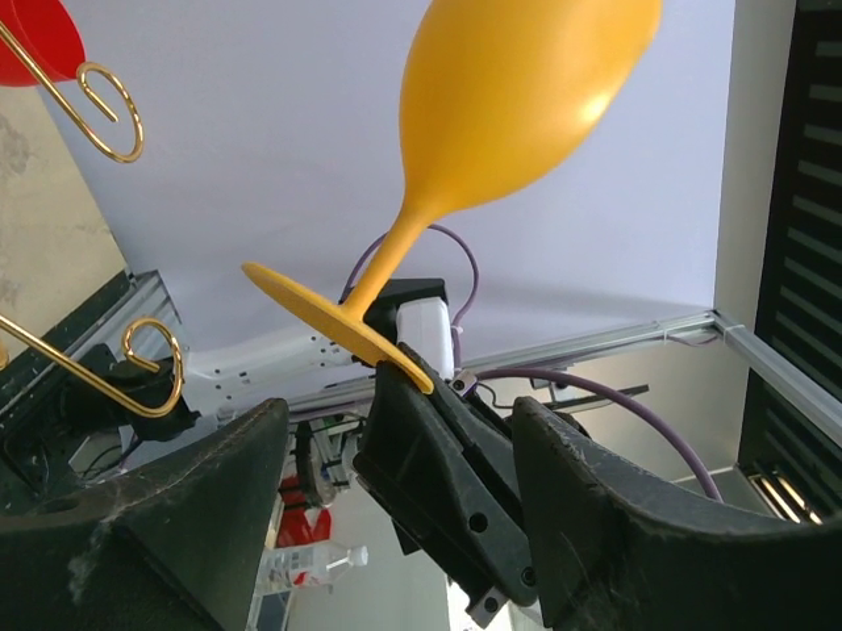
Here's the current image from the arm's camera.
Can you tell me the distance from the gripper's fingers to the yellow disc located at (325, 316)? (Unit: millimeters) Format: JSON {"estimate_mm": 34}
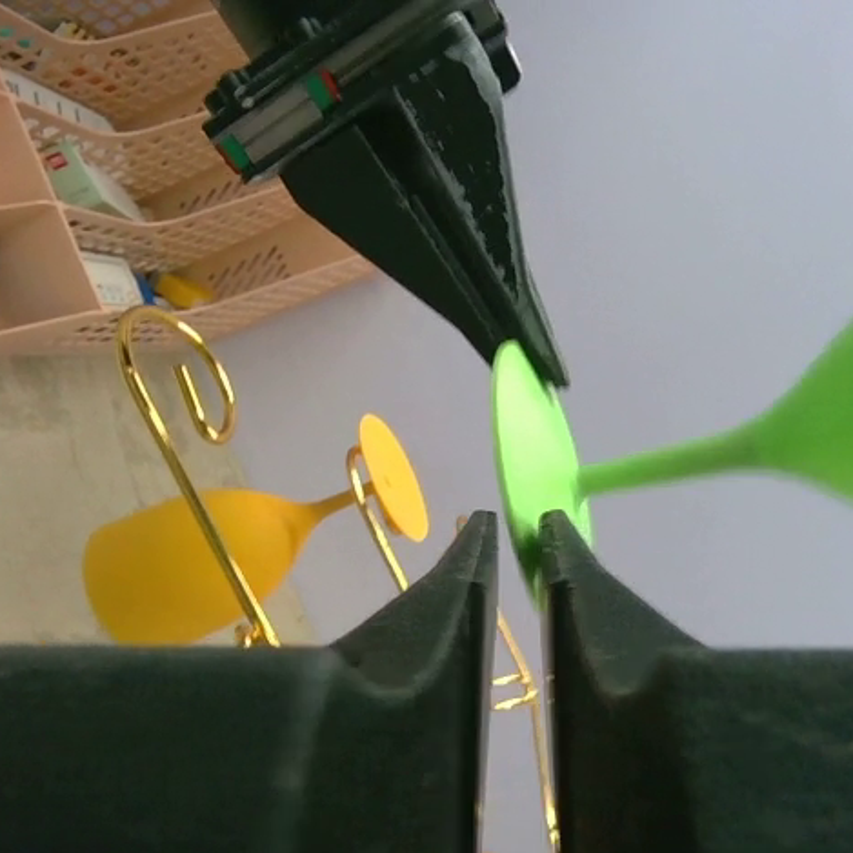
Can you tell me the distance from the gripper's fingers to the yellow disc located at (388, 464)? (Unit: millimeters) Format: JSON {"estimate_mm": 256}
